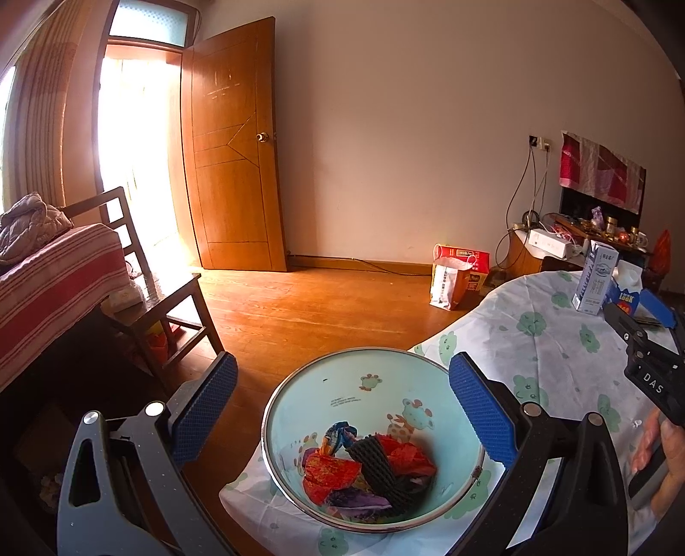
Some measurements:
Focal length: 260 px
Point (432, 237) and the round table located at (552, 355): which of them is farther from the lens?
I think point (432, 237).

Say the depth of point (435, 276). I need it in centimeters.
Around 143 centimeters.

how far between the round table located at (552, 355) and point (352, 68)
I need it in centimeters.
182 centimeters

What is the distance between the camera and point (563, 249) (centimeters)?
It's about 104 centimeters away.

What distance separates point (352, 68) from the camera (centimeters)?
Close to 130 centimeters.

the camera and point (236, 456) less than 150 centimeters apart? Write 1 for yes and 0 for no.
1

